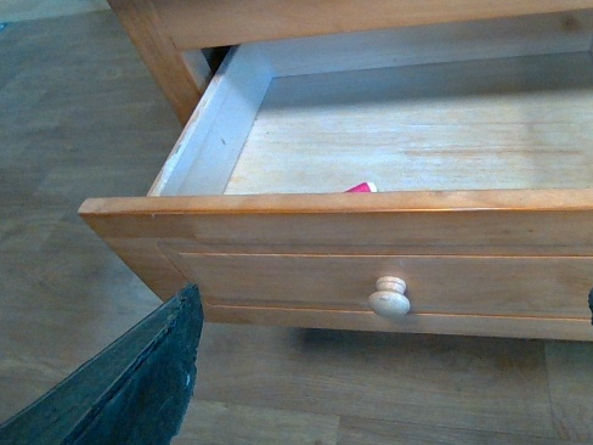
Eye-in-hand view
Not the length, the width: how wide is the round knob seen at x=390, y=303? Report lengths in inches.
0.9 inches
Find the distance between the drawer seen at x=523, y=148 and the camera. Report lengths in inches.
15.7 inches
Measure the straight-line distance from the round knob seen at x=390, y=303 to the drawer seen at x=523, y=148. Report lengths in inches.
7.6 inches
